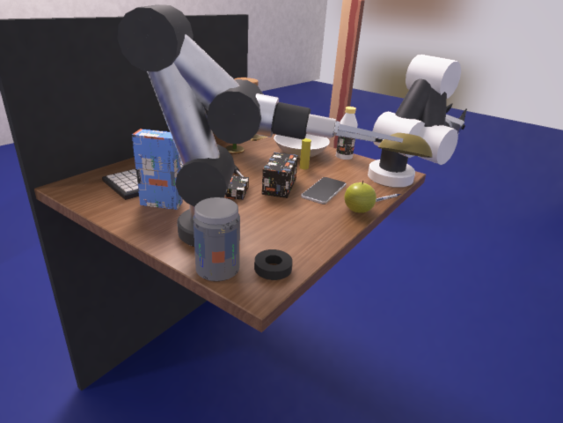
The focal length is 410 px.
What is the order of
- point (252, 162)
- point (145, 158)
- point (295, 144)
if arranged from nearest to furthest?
1. point (145, 158)
2. point (252, 162)
3. point (295, 144)

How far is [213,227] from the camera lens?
0.674 meters

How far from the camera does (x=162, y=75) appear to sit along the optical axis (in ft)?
2.251

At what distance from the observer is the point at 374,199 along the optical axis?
37.72 inches

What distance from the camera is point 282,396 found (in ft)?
4.473

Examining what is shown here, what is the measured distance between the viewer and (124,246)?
2.743ft

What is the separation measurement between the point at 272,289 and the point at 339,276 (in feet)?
4.174

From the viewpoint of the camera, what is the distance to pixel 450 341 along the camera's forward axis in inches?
63.90

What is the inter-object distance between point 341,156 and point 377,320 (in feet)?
2.532

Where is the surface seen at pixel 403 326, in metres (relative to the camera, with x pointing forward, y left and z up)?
(1.680, -0.493, -0.465)

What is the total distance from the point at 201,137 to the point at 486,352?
55.88 inches

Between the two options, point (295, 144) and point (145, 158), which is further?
point (295, 144)

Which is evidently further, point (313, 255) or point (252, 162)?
point (252, 162)

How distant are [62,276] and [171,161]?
528mm

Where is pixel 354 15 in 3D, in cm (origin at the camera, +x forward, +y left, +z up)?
(198.1, -35.1, 93.4)

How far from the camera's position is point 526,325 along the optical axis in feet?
5.668

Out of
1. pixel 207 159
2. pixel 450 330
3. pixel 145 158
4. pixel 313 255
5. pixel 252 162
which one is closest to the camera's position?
pixel 207 159

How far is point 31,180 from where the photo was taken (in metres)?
0.988

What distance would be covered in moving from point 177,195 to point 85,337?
25.93 inches

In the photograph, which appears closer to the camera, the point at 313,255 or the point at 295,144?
the point at 313,255

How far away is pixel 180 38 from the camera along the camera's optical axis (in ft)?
2.177

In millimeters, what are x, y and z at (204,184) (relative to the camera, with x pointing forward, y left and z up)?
(761, 141, 49)

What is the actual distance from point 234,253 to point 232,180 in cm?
36.2
